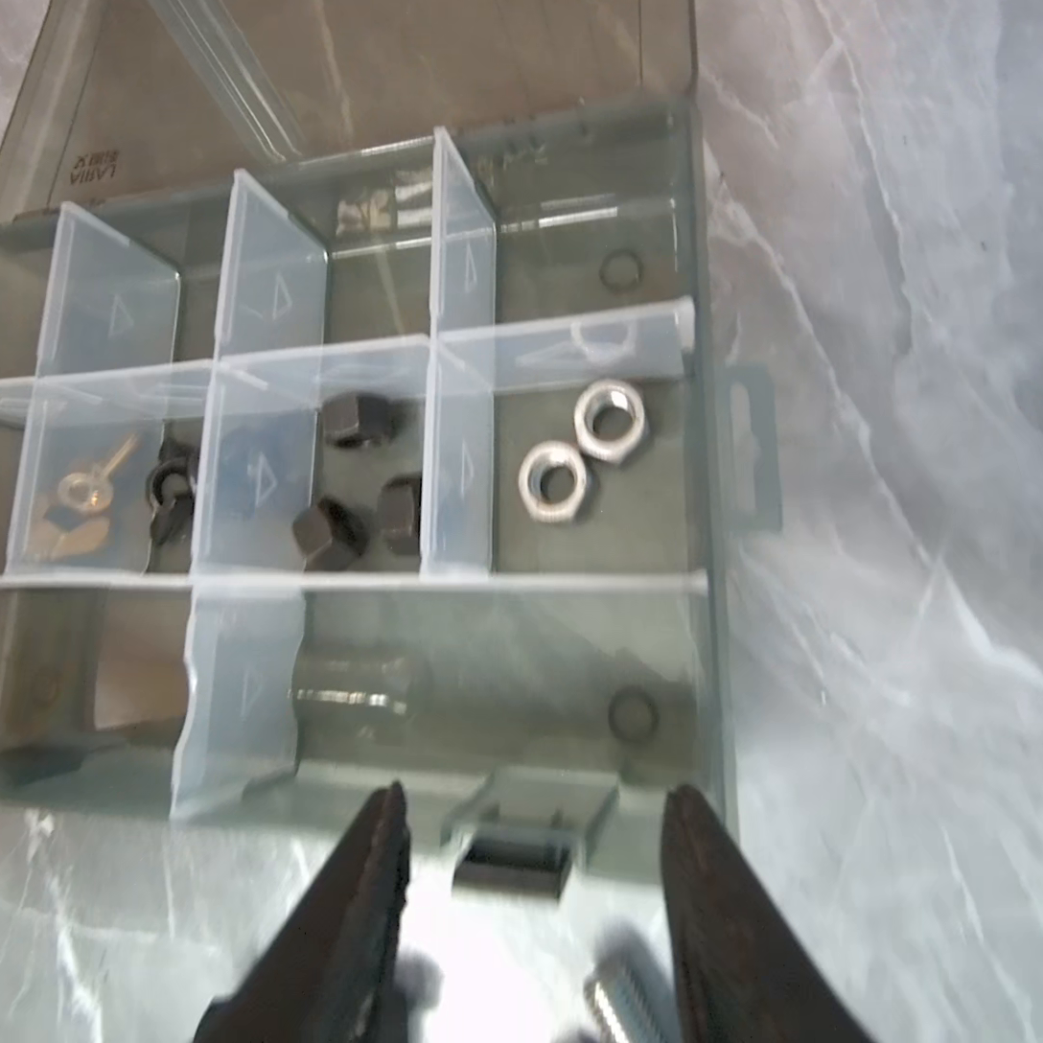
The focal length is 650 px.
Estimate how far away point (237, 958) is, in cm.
22.5
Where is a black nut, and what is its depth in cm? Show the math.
Position in the image: (359, 415)
Opposite edges: (320, 420), (395, 420)
Size in the image = 395 - 320 = 75 px
Actual size ≈ 2.5 cm
Distance from the camera = focal length * actual size / size in the image = 650 * 2.5 / 75 = 21.7 cm
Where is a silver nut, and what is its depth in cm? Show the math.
Position in the image: (608, 395)
Opposite edges: (611, 380), (611, 463)
Size in the image = 463 - 380 = 83 px
Actual size ≈ 2.6 cm
Distance from the camera = focal length * actual size / size in the image = 650 * 2.6 / 83 = 20.4 cm
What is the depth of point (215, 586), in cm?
18.4
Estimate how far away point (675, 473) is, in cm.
21.3
